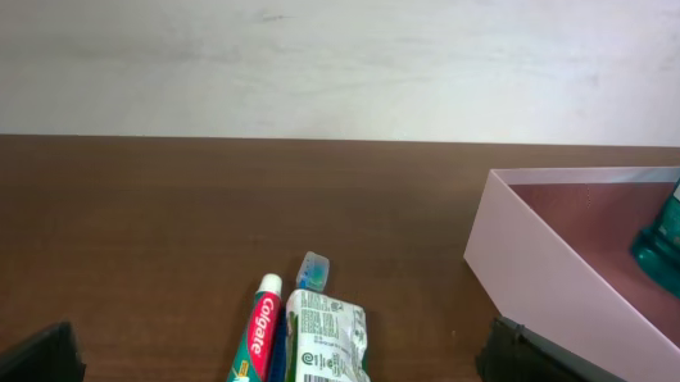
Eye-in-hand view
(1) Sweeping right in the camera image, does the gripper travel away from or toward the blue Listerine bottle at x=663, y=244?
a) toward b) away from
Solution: a
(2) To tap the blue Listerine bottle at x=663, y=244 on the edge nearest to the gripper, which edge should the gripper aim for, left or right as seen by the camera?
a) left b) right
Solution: a
